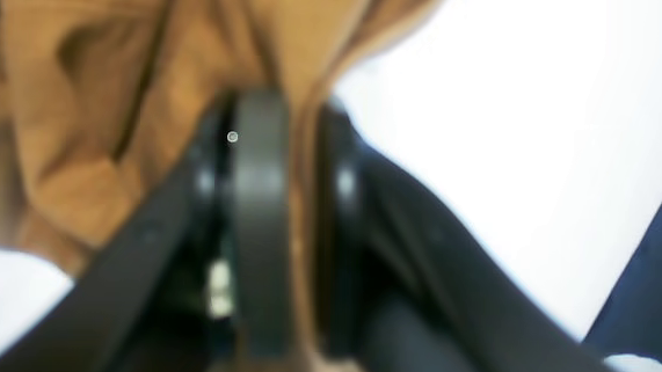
depth at the spot at (564, 194): 45cm
the spot at (485, 117) vs the spot at (413, 299) closest: The spot at (413, 299)
far object the spot at (545, 101) vs the spot at (359, 206): The spot at (545, 101)
